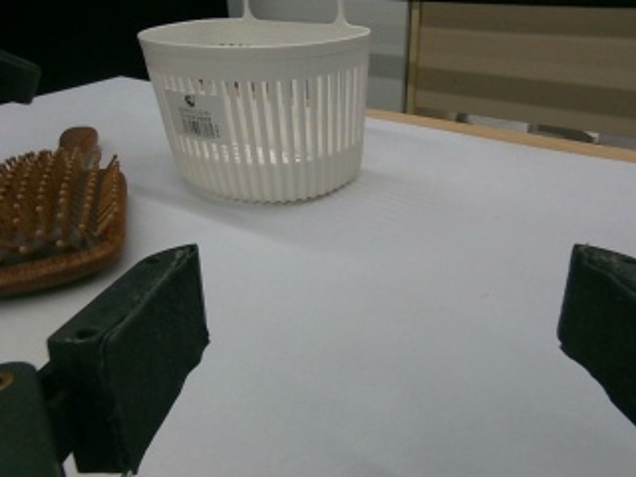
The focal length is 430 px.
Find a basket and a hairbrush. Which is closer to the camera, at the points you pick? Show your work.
Basket: pixel (261, 110), depth ≈ 25.2 cm
Hairbrush: pixel (30, 217), depth ≈ 22.0 cm
Depths: 22.0 < 25.2
Answer: hairbrush
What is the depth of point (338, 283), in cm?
22.0
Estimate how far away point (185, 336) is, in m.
0.086
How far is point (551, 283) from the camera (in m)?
0.217
